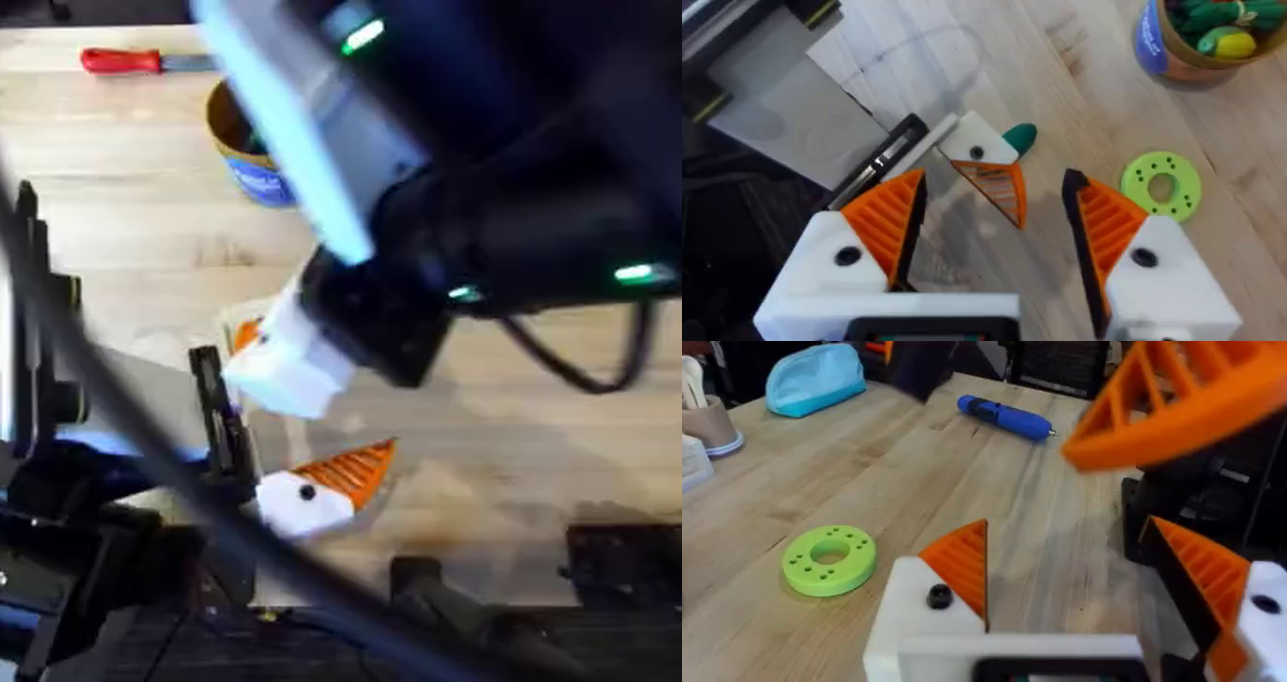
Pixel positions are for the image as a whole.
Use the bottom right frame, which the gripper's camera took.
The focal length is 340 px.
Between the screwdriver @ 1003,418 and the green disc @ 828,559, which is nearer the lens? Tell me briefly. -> It looks like the green disc is nearer.
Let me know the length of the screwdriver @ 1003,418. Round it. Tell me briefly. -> Probably 21 cm.
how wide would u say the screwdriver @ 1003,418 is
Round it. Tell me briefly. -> Probably around 4 cm.
